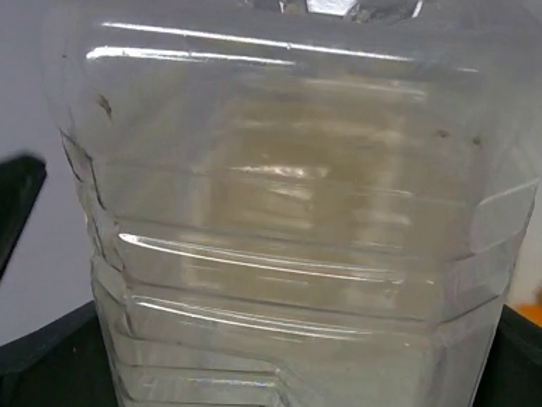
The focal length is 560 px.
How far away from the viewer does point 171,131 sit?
9.1 cm

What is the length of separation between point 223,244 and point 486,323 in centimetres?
5.1

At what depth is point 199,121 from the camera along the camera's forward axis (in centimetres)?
9.1

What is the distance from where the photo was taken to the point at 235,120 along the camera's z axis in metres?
0.09

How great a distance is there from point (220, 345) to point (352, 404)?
0.03 m

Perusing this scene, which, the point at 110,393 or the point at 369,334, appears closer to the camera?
the point at 369,334

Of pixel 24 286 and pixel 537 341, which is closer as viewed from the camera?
pixel 537 341

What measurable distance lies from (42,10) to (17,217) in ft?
1.47

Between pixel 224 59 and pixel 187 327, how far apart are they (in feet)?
0.16

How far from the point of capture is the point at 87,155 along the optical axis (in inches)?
3.64

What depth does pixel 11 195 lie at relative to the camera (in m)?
0.28

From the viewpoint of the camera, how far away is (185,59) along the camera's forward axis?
0.09 m

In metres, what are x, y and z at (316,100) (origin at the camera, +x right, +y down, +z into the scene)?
(0.007, -0.016, 0.088)

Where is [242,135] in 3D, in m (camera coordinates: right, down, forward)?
(-0.004, -0.011, 0.091)

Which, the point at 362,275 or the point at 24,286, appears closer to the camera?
the point at 362,275

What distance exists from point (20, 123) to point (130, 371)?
1.993 feet

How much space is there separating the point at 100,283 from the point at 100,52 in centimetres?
4.2

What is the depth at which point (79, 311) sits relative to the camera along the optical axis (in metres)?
0.12

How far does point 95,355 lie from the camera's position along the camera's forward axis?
0.12m

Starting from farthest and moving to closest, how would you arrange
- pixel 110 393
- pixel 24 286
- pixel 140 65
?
1. pixel 24 286
2. pixel 110 393
3. pixel 140 65

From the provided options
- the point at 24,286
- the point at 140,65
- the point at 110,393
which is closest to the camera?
the point at 140,65

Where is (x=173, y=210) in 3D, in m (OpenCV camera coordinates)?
(-0.016, 0.001, 0.094)

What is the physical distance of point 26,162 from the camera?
29.0 centimetres
